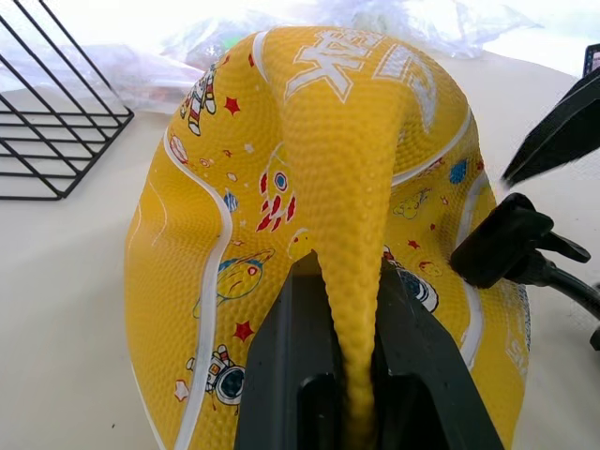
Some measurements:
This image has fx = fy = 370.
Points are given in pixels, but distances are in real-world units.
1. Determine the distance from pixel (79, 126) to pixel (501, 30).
about 26.0 inches
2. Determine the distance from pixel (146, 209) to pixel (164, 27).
about 19.3 inches
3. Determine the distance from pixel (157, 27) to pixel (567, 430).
about 24.3 inches
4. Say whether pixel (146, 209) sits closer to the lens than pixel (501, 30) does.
yes
